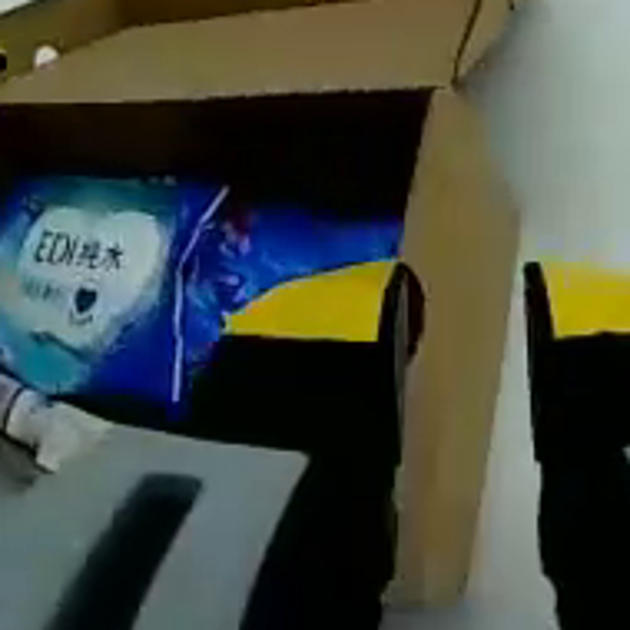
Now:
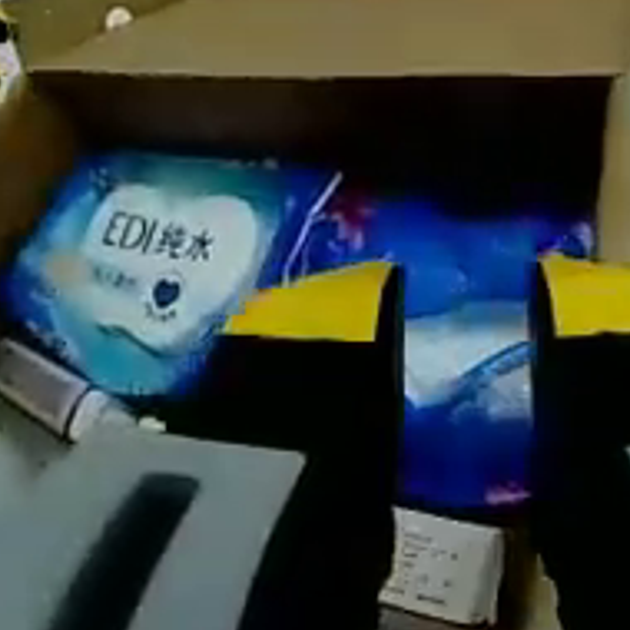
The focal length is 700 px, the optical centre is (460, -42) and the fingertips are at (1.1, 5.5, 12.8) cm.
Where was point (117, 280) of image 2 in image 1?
[46, 291]
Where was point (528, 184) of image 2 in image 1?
[383, 190]
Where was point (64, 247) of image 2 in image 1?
[3, 264]
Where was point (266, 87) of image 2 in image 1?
[170, 112]
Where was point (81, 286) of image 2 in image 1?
[16, 299]
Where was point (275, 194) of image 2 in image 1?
[173, 207]
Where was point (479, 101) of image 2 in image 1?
[344, 116]
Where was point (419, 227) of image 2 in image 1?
[294, 231]
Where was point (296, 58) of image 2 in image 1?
[199, 84]
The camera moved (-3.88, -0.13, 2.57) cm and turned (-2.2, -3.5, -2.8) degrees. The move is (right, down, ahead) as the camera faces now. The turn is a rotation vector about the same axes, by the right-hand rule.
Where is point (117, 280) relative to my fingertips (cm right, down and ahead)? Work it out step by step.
Match in image 1: (46, 291)
Lens distortion: too large to triangulate
Depth by eye ≈ 25.5 cm
Right of the camera ≈ -14.9 cm
Down from the camera ≈ 14.1 cm
From the fingertips = (right, down, depth) − fingertips = (-14.9, 14.1, 25.5) − (1.1, 5.5, 12.8) = (-16.0, 8.6, 12.7) cm
Is that point where the fingertips would close? no
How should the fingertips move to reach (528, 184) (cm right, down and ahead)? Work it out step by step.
Match in image 1: (383, 190)
Lens distortion: small
Corrected for the turn = (383, 190) rotated by (2.2, 3.5, 2.8) degrees = (416, 156)
Disparity in x = 416 − 528 = -112 px
Pixels from centre = 416 − 460 = -44 px
Depth = (focal length × move right − pixels from centre × move ahead) ÷ disparity = (700 × (-3.88) − (-44) × 2.57) ÷ (-112) = (-2716 − (-113.08)) ÷ (-112) = -2602.92 ÷ (-112) = 23.2 cm
Right of the camera ≈ 2.4 cm
Down from the camera ≈ 7.8 cm
From the fingertips = (right, down, depth) − fingertips = (2.4, 7.8, 23.2) − (1.1, 5.5, 12.8) = (1.3, 2.3, 10.4) cm
Is that point where the fingertips would close? no
